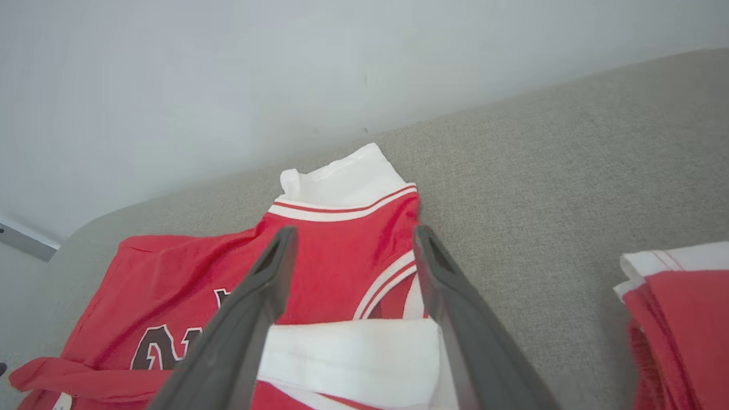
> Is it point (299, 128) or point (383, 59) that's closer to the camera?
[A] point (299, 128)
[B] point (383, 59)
B
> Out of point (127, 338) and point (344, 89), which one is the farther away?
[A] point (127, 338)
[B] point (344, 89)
B
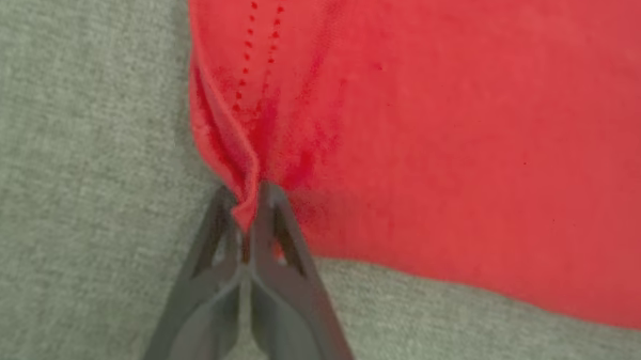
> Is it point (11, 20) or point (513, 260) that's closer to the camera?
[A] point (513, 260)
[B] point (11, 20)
B
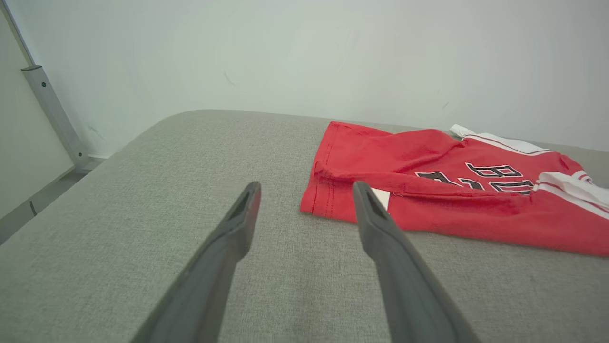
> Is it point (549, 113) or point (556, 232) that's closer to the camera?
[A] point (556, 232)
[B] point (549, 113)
A
